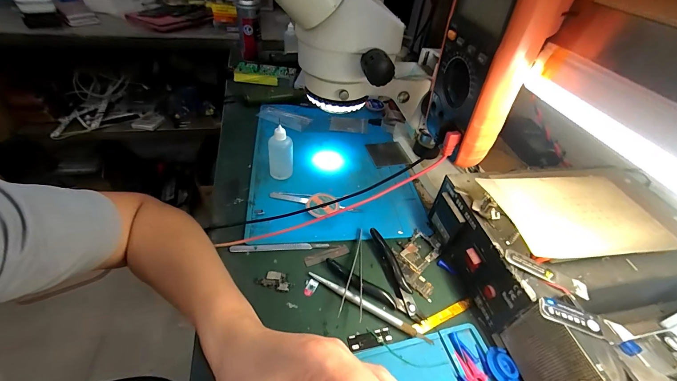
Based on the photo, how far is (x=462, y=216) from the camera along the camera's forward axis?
1.115 ft

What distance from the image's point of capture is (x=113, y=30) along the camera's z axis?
0.786m

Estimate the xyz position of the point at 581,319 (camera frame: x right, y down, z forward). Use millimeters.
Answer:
(192, 102, 238)

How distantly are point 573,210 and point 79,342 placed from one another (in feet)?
4.935

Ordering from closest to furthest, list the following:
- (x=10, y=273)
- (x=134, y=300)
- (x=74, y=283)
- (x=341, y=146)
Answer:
(x=10, y=273)
(x=341, y=146)
(x=74, y=283)
(x=134, y=300)

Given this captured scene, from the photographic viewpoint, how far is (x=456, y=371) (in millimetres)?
284

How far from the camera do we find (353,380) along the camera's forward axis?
0.170m

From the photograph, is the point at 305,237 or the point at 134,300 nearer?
the point at 305,237

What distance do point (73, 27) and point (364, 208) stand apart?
90.2cm

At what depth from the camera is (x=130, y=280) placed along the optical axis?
1169mm

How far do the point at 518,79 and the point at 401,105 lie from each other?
0.189 meters

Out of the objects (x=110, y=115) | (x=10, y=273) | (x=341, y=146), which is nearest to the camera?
(x=10, y=273)

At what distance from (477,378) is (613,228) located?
0.653 ft

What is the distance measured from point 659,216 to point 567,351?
8.36 inches

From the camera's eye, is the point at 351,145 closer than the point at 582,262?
No

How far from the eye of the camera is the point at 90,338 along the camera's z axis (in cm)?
110.2

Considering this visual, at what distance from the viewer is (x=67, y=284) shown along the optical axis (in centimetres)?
102.4

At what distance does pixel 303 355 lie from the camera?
0.182m

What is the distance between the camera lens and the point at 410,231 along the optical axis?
41.1 centimetres

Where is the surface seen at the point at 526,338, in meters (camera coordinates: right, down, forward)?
(0.172, 0.135, 0.275)

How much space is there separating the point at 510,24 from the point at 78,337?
1.515 meters

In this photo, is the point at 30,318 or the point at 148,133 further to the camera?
the point at 30,318

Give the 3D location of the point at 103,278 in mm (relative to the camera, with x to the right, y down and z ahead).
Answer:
(-876, 330, 1128)
